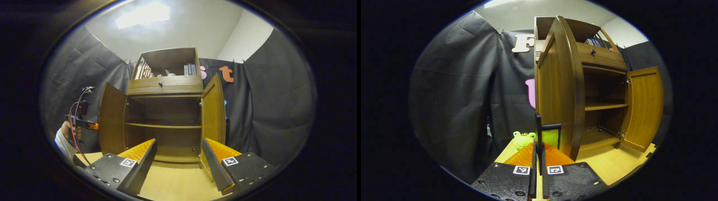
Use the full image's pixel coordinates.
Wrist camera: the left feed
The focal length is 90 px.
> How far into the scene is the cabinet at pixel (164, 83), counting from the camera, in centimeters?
It's roughly 56.8 cm from the lens.
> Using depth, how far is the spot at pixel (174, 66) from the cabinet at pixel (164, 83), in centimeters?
Just about 56.3 cm.
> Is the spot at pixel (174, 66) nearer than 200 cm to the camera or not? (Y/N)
Y
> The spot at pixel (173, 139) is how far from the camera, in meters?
0.689 m from the camera.
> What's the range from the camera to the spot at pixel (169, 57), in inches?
Estimated at 34.2 in.
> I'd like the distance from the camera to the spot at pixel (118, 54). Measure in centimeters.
About 162.9 cm from the camera.
